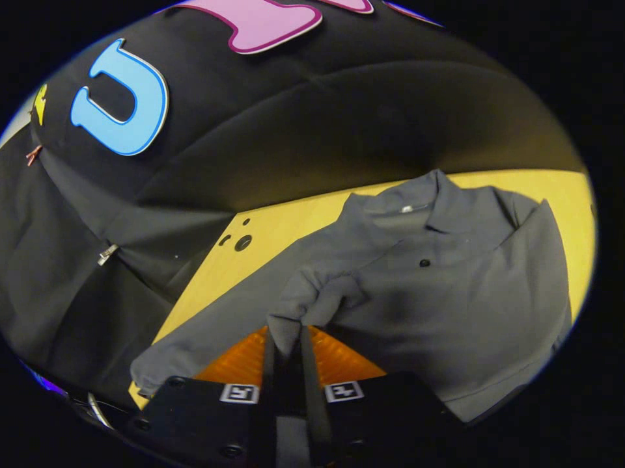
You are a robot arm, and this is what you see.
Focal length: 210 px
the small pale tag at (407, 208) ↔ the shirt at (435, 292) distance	6.6 in.
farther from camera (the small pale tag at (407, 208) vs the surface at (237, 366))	The small pale tag at (407, 208).
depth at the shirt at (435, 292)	7.5 in.
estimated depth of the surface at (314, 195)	18.5 in.
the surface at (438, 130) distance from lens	8.9 in.
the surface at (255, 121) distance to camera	10.3 in.
